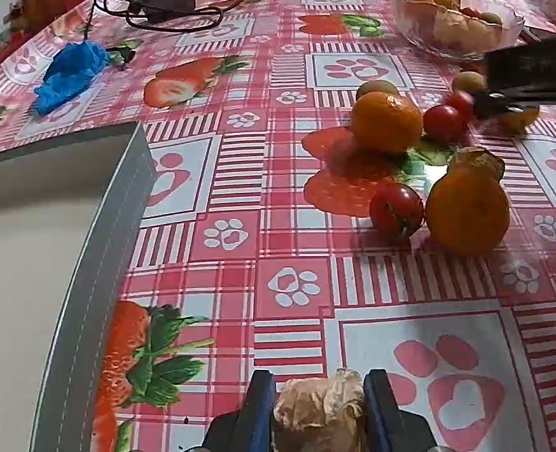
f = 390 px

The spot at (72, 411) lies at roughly 103 mm from the camera.
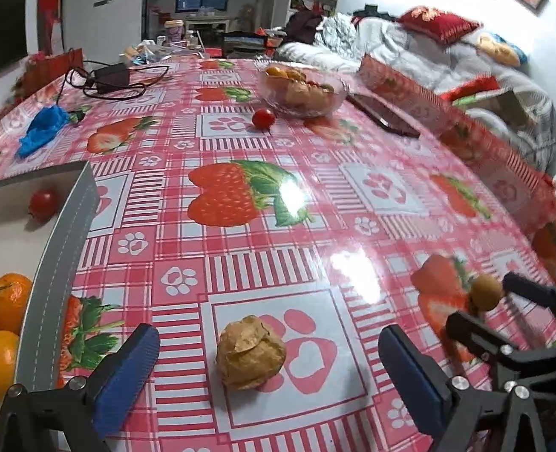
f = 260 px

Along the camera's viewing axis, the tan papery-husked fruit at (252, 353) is 87 mm out.
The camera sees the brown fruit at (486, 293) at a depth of 134 mm.
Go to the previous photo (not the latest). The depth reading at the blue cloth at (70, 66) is 331 mm.
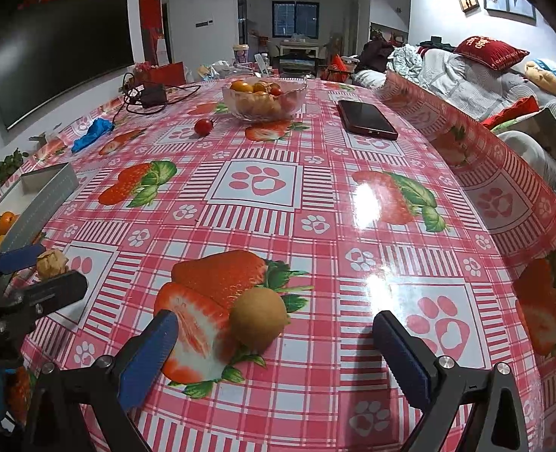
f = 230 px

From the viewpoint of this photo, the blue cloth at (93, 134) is 340 mm away.
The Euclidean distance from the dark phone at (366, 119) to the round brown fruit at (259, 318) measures 333 mm.
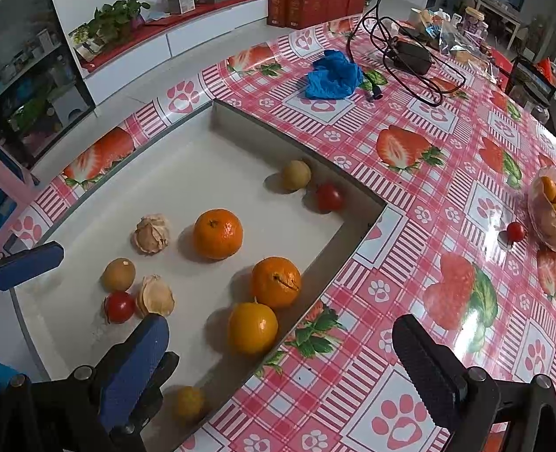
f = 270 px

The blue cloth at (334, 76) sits 339 mm from the camera.
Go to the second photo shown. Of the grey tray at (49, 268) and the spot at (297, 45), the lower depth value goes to the grey tray at (49, 268).
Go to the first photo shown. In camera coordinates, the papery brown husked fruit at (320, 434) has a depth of 93 mm.
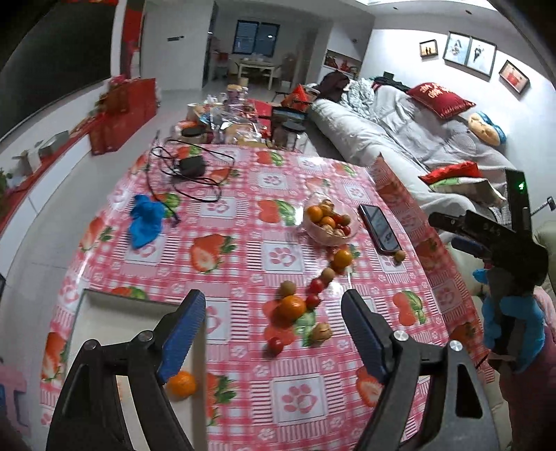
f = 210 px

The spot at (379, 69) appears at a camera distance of 2154 mm.
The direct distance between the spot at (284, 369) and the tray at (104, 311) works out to 285 mm.
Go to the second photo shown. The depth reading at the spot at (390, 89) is 518 mm.
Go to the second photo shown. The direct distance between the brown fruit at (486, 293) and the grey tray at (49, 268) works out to 260 mm.
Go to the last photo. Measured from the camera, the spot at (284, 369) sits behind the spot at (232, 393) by 35 mm.
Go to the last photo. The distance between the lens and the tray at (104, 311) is 239 mm.
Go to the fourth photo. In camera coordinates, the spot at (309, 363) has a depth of 174 mm.
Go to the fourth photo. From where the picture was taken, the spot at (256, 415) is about 155 mm away.
